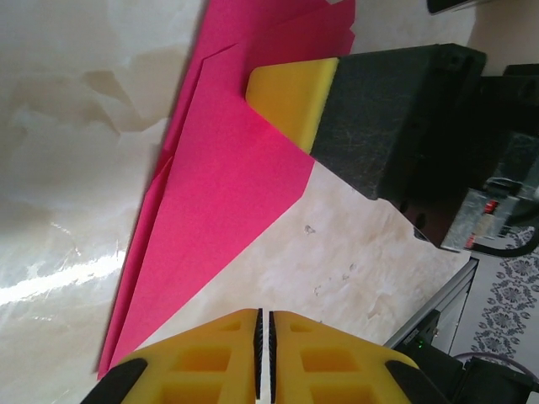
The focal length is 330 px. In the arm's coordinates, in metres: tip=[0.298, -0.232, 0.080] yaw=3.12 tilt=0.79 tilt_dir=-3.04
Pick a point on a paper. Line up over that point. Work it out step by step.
Paper: pixel (238, 174)
Where the gripper would land: (155, 247)
Offset right in the image ~ 0.045 m
Offset up in the image ~ 0.023 m
Image right, in the arm's axes = (cos(yaw), sin(yaw)) = (cos(3.12), sin(3.12)) = (-1.000, 0.022)
Image up, in the arm's axes = (-sin(yaw), cos(yaw)) = (-0.022, -1.000)
Move = offset right * image right + offset up * image up = 0.045 * (-1.000, 0.022) + 0.023 * (-0.022, -1.000) = (-0.046, -0.022) m
New position = tip + move = (0.298, -0.232) + (-0.046, -0.022) = (0.252, -0.254) m
Length of the move = sqrt((-0.046)**2 + (-0.022)**2) = 0.051 m
Lined up before the move (within 0.02 m)? 0.051 >= 0.02, so no
